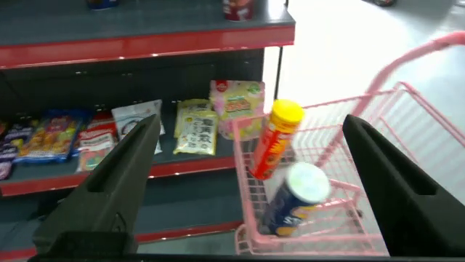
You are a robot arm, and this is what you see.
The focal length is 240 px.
Q1. To bring the camera into contact with one of the blue can @ (295,200) or the red can @ (275,140), which needs more travel?
A1. The red can

Q2. In a re-render with exponential distance fog, which would show stronger contrast, the blue can @ (295,200) or the red can @ (275,140)?
A2. The blue can

